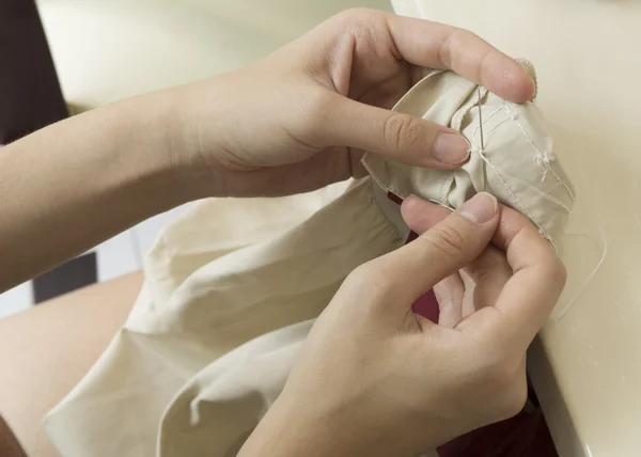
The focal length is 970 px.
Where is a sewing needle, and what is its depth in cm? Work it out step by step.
Pixel: (482, 140)
Endpoints: (479, 85), (485, 189)
Size in the image = √((485 − 479)² + (189 − 85)²) = 104 px
Physical size ≈ 4.2 cm
Depth = focal length × physical size / size in the image = 970 × 4.2 / 104 = 39.2 cm
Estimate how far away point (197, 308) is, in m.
0.463
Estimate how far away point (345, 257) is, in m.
0.462
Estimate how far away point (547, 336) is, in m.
0.375
